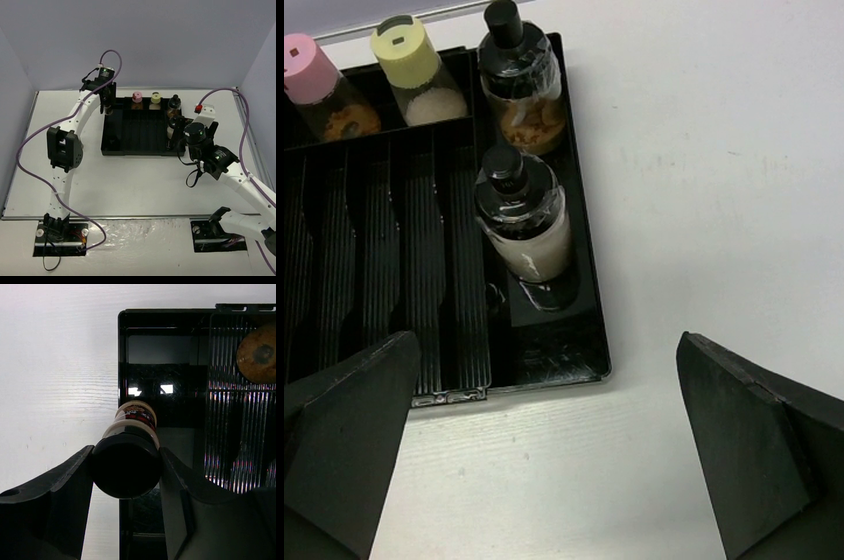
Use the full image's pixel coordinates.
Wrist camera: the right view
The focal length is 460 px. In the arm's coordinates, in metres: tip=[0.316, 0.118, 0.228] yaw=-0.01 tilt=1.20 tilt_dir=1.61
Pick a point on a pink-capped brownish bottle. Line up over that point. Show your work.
Pink-capped brownish bottle: pixel (305, 78)
Going straight down, the gripper lands at: (585, 400)
Error right in the image: about -0.218 m
Error up in the image: about 0.252 m
Image right, in the arm's axes = (cos(yaw), sin(yaw)) = (cos(-0.01), sin(-0.01)) = (1.000, -0.010)
Image up, in the arm's axes = (-sin(yaw), cos(yaw)) = (0.010, 1.000)
Move = error right * image right + error up * image up = -0.218 * (1.000, -0.010) + 0.252 * (0.010, 1.000) = (-0.215, 0.254) m
Target = tip + move = (0.316, 0.118) + (-0.215, 0.254) = (0.101, 0.372) m
Length of the move = sqrt((-0.215)^2 + 0.254^2) = 0.333 m
Lined up to begin with (within 0.02 m)? 0.333 >= 0.02, so no
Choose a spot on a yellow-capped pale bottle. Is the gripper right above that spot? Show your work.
Yellow-capped pale bottle: pixel (412, 69)
Going straight down, the gripper lands at: (585, 400)
Error right in the image: about -0.128 m
Error up in the image: about 0.256 m
Image right, in the arm's axes = (cos(yaw), sin(yaw)) = (cos(-0.01), sin(-0.01)) = (1.000, -0.010)
Image up, in the arm's axes = (-sin(yaw), cos(yaw)) = (0.010, 1.000)
Move = error right * image right + error up * image up = -0.128 * (1.000, -0.010) + 0.256 * (0.010, 1.000) = (-0.125, 0.257) m
Target = tip + move = (0.316, 0.118) + (-0.125, 0.257) = (0.191, 0.375) m
Length of the move = sqrt((-0.125)^2 + 0.257^2) = 0.286 m
Lined up (within 0.02 m)? 0.286 >= 0.02, so no
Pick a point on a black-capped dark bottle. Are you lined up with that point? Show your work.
Black-capped dark bottle: pixel (516, 76)
Going straight down, the gripper lands at: (585, 400)
Error right in the image: about -0.038 m
Error up in the image: about 0.229 m
Image right, in the arm's axes = (cos(yaw), sin(yaw)) = (cos(-0.01), sin(-0.01)) = (1.000, -0.010)
Image up, in the arm's axes = (-sin(yaw), cos(yaw)) = (0.010, 1.000)
Move = error right * image right + error up * image up = -0.038 * (1.000, -0.010) + 0.229 * (0.010, 1.000) = (-0.036, 0.229) m
Target = tip + move = (0.316, 0.118) + (-0.036, 0.229) = (0.280, 0.347) m
Length of the move = sqrt((-0.036)^2 + 0.229^2) = 0.232 m
Lined up (within 0.02 m)? 0.232 >= 0.02, so no
